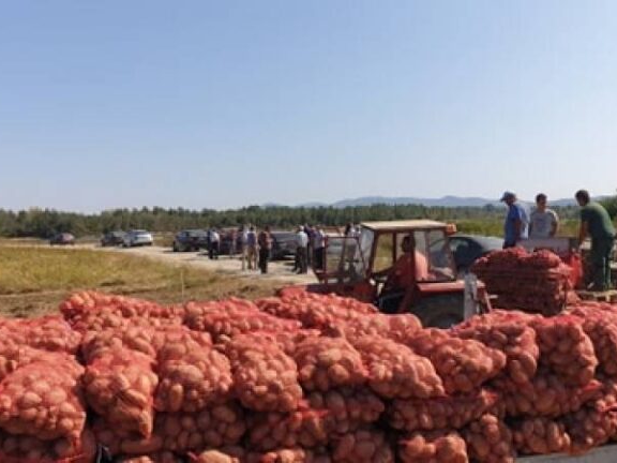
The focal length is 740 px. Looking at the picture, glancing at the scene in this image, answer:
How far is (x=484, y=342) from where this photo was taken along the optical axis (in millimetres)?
3295

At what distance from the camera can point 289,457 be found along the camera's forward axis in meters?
2.82

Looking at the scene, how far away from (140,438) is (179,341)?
0.63 metres

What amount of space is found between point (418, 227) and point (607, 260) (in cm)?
283

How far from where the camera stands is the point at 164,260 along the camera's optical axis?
38.9 meters

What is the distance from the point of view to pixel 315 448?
2942mm

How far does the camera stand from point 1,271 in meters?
34.2

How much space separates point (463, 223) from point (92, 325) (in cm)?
3867

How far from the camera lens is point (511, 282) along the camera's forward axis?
8286 millimetres

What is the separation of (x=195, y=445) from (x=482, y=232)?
34.1 meters

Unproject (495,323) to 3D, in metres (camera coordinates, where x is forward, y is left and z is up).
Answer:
(3.58, -0.91, -0.45)

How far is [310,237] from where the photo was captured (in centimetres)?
2676

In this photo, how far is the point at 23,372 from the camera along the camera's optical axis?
110 inches

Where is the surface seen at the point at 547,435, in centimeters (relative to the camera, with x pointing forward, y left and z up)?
(312, -102, -87)

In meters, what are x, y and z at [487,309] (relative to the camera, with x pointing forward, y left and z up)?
(6.76, -1.66, -0.72)

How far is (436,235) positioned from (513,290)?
147 cm

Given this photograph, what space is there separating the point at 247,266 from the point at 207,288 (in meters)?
7.64

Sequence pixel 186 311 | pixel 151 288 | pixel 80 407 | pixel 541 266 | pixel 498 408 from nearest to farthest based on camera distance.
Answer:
1. pixel 80 407
2. pixel 498 408
3. pixel 186 311
4. pixel 541 266
5. pixel 151 288

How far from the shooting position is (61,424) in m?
2.57

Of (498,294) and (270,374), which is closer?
(270,374)

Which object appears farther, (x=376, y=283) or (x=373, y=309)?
(x=376, y=283)

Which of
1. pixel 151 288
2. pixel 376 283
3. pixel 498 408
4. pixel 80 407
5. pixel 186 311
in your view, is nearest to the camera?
pixel 80 407

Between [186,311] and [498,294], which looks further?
[498,294]
